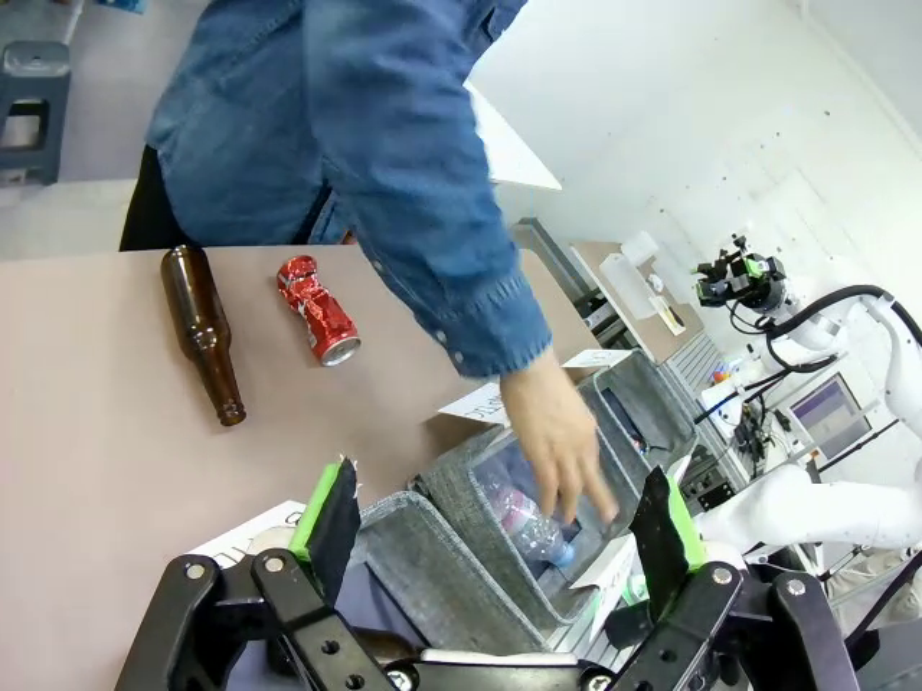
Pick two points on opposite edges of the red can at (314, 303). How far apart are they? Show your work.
Real size ≈ 13.9 cm
Endpoints: (290, 259), (345, 360)
Size in pixels = sqrt((345 - 290)^2 + (360 - 259)^2) = 115 px
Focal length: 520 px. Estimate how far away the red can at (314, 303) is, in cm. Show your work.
Depth = focal length * real size / size in pixels = 520 * 13.9 / 115 = 62.9 cm
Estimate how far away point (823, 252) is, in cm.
272.5
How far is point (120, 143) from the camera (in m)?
1.543
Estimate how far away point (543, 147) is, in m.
3.115
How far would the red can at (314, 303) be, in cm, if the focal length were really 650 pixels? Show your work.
Depth = focal length * real size / size in pixels = 650 * 13.9 / 115 = 78.6 cm
